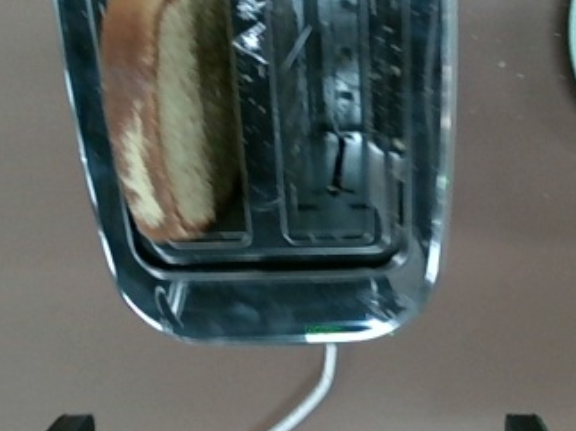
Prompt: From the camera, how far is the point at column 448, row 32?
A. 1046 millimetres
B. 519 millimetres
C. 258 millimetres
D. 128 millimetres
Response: C. 258 millimetres

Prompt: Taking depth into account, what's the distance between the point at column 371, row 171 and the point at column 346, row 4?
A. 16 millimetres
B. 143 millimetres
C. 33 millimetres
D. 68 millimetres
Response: D. 68 millimetres

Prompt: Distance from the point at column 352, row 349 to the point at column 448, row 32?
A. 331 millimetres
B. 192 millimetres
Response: A. 331 millimetres

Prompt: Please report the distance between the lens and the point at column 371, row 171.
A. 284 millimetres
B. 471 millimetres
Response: A. 284 millimetres

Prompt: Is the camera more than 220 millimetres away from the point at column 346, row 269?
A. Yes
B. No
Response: A. Yes

